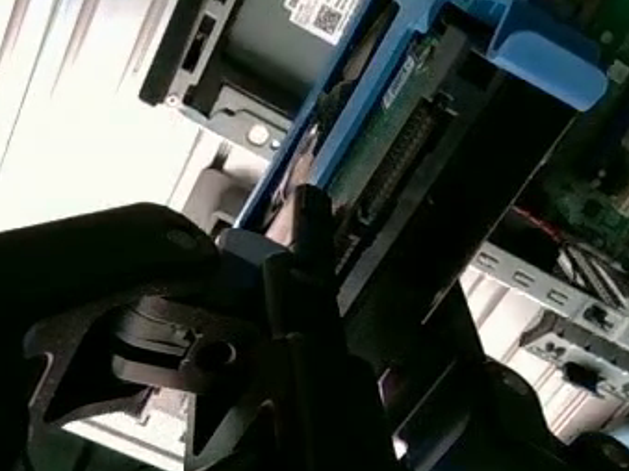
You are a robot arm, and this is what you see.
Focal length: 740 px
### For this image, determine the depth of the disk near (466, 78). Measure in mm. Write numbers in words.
one hundred twenty-eight millimetres

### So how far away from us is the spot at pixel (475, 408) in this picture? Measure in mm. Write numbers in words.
one hundred twenty millimetres

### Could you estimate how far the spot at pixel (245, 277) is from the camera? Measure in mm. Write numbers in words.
one hundred seventeen millimetres

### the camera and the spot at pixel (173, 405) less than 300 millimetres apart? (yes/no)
no

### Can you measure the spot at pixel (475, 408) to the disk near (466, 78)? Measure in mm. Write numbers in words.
fifty-six millimetres

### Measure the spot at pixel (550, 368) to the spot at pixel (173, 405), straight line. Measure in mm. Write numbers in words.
three hundred nineteen millimetres

